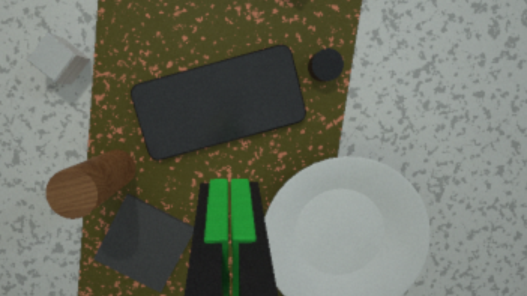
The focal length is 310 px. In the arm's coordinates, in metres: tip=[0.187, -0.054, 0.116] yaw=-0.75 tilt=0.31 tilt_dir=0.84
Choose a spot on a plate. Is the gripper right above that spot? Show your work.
Plate: at (347, 235)
Where the gripper would land: (230, 144)
Gap right in the picture ≈ 0.111 m
Gap up in the picture ≈ -0.088 m
Picture right, in the arm's axes = (cos(yaw), sin(yaw)) = (cos(-0.75), sin(-0.75)) = (0.732, -0.682)
Picture up, in the arm's axes = (-sin(yaw), cos(yaw)) = (0.682, 0.732)
Move = gap right × picture right + gap up × picture up = 0.111 × (0.732, -0.682) + (-0.088) × (0.682, 0.732) = (0.021, -0.140) m
Target = tip + move = (0.187, -0.054) + (0.021, -0.140) = (0.208, -0.194) m
Distance to move = √(0.021² + (-0.140)²) = 0.142 m
Lined up (within 0.02 m)? 0.142 ≥ 0.02, so no
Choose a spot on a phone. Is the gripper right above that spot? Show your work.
Phone: at (219, 102)
Where the gripper would land: (230, 144)
Gap right in the picture ≈ -0.009 m
Gap up in the picture ≈ 0.039 m
Picture right, in the arm's axes = (cos(yaw), sin(yaw)) = (cos(-0.75), sin(-0.75)) = (0.732, -0.682)
Picture up, in the arm's axes = (-sin(yaw), cos(yaw)) = (0.682, 0.732)
Move = gap right × picture right + gap up × picture up = -0.009 × (0.732, -0.682) + 0.039 × (0.682, 0.732) = (0.020, 0.035) m
Target = tip + move = (0.187, -0.054) + (0.020, 0.035) = (0.207, -0.019) m
Distance to move = √(0.020² + 0.035²) = 0.040 m
Lined up (within 0.02 m)? 0.040 ≥ 0.02, so no
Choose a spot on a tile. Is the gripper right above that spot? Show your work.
Tile: at (144, 242)
Where the gripper would land: (230, 144)
Gap right in the picture ≈ -0.082 m
Gap up in the picture ≈ -0.092 m
Picture right, in the arm's axes = (cos(yaw), sin(yaw)) = (cos(-0.75), sin(-0.75)) = (0.732, -0.682)
Picture up, in the arm's axes = (-sin(yaw), cos(yaw)) = (0.682, 0.732)
Move = gap right × picture right + gap up × picture up = -0.082 × (0.732, -0.682) + (-0.092) × (0.682, 0.732) = (-0.123, -0.011) m
Target = tip + move = (0.187, -0.054) + (-0.123, -0.011) = (0.064, -0.065) m
Distance to move = √((-0.123)² + (-0.011)²) = 0.123 m
Lined up (within 0.02 m)? 0.123 ≥ 0.02, so no
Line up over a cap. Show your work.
Cap: at (326, 65)
Where the gripper would land: (230, 144)
Gap right in the picture ≈ 0.085 m
Gap up in the picture ≈ 0.069 m
Picture right, in the arm's axes = (cos(yaw), sin(yaw)) = (cos(-0.75), sin(-0.75)) = (0.732, -0.682)
Picture up, in the arm's axes = (-sin(yaw), cos(yaw)) = (0.682, 0.732)
Move = gap right × picture right + gap up × picture up = 0.085 × (0.732, -0.682) + 0.069 × (0.682, 0.732) = (0.109, -0.007) m
Target = tip + move = (0.187, -0.054) + (0.109, -0.007) = (0.296, -0.061) m
Distance to move = √(0.109² + (-0.007)²) = 0.109 m
Lined up before the move (within 0.02 m)? 0.109 ≥ 0.02, so no
